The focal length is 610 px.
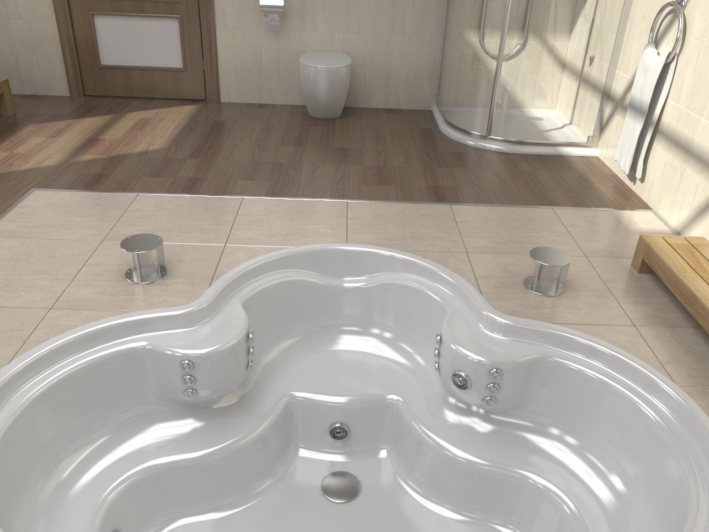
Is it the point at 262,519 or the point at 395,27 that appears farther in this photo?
the point at 395,27

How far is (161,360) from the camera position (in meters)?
2.01

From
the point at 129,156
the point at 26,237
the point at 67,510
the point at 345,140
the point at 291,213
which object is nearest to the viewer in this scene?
the point at 67,510

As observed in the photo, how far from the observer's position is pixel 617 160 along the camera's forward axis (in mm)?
3310

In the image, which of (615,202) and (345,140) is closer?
(615,202)

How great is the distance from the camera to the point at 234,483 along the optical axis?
216cm

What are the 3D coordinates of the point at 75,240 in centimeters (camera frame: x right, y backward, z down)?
(-114, -250, -10)

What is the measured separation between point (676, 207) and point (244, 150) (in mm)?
2265

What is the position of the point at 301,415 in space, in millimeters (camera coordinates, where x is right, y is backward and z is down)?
(-204, -2360, 576)

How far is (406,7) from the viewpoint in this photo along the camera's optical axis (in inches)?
162

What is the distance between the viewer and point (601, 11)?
3331 millimetres

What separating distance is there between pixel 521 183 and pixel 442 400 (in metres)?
1.45

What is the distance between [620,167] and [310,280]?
1.82 m

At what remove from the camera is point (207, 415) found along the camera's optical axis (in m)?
2.17

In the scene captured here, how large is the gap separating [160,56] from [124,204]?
1.90 meters

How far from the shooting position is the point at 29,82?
4.35m

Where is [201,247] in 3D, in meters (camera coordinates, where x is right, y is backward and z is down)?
(-0.62, -2.49, -0.07)

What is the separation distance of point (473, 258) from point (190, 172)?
1.58 metres

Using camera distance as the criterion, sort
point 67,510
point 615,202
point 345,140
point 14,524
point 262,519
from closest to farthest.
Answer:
point 14,524, point 67,510, point 262,519, point 615,202, point 345,140

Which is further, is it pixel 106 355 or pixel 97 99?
pixel 97 99

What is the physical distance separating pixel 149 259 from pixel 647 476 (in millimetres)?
1792

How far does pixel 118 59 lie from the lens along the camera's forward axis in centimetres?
431

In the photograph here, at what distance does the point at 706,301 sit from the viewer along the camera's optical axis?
2.02 metres
